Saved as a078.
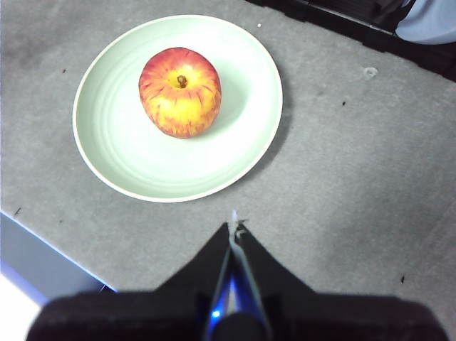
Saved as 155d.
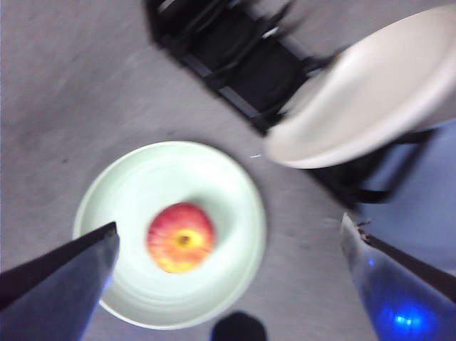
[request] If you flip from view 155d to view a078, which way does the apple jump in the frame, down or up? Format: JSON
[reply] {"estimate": "up"}
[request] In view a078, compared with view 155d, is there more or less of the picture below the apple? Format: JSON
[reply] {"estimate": "more"}
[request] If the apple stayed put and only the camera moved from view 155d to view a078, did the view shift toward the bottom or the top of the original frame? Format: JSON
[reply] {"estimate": "the bottom"}
